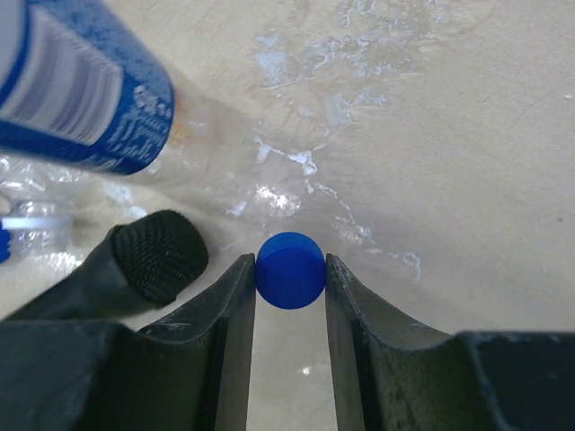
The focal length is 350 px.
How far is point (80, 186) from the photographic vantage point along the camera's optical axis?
0.214m

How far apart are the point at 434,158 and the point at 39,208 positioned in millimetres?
221

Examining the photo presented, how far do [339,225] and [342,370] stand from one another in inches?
4.51

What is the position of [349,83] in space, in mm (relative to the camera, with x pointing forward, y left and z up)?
(207, -32, 81)

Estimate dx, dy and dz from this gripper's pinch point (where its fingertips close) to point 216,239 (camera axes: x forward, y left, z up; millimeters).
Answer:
(62, 45, 7)

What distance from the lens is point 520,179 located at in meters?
0.204

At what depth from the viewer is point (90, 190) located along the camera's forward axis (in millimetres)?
214

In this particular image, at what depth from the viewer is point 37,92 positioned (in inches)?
3.08

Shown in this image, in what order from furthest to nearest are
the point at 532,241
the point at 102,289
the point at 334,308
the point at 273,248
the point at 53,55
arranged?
the point at 532,241
the point at 102,289
the point at 273,248
the point at 334,308
the point at 53,55

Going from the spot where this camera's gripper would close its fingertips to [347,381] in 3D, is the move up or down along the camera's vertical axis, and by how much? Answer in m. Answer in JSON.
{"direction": "down", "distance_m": 0.025}

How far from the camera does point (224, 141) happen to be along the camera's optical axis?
0.690 ft

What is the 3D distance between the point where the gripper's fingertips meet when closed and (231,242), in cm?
7.1

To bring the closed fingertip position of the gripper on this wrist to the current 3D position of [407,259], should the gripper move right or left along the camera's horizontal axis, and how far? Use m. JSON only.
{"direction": "right", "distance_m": 0.068}

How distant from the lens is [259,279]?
142mm

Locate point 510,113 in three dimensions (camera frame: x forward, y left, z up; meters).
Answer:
(0.204, -0.126, 0.063)

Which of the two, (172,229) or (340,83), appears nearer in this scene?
(172,229)

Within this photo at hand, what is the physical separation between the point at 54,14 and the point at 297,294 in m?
0.115

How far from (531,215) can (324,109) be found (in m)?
0.136

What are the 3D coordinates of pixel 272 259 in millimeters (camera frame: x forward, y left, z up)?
(139, 9, -15)

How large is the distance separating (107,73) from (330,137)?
132mm

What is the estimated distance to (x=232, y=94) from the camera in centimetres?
21.0

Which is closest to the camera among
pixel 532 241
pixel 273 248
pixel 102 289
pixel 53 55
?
pixel 53 55

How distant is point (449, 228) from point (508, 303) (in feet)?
0.184

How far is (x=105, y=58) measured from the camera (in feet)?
0.321

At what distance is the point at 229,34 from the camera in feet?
0.689

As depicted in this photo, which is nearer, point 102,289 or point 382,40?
point 102,289

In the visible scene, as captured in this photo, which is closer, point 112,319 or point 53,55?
point 53,55
